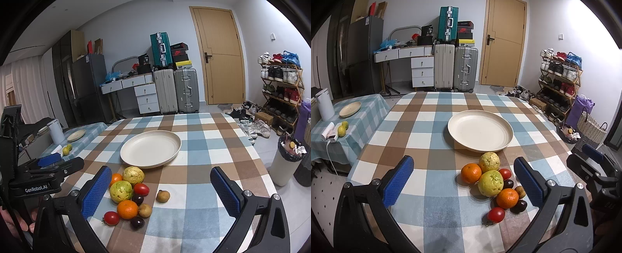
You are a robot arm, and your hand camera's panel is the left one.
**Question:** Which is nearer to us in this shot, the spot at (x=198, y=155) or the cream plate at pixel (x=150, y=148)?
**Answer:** spot at (x=198, y=155)

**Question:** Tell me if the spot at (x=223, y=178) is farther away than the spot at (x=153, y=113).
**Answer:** No.

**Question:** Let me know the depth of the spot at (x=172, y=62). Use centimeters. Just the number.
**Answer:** 170.5

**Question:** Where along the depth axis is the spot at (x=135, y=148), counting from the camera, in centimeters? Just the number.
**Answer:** 42.3

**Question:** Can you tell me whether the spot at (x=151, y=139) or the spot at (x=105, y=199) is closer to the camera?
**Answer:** spot at (x=105, y=199)

